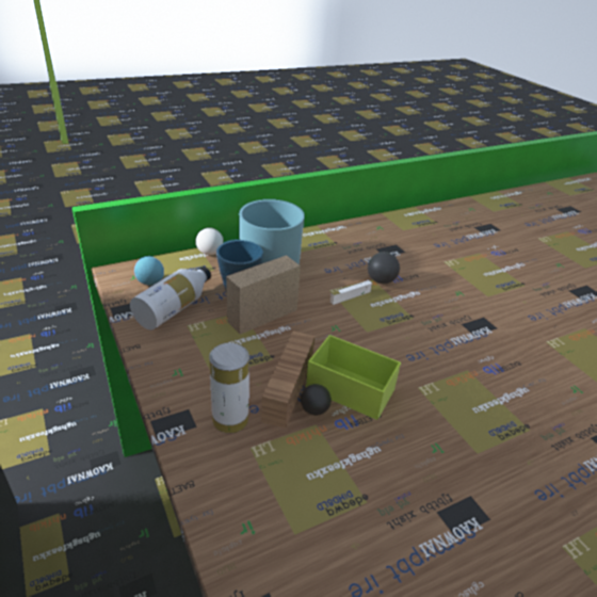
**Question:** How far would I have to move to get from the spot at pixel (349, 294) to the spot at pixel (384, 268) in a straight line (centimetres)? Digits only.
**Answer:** 9.0

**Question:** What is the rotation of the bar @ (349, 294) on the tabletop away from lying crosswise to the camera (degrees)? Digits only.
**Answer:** 32

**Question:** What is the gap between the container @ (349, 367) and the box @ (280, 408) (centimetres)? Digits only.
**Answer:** 0.7

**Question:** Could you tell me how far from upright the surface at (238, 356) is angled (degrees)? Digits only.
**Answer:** 89

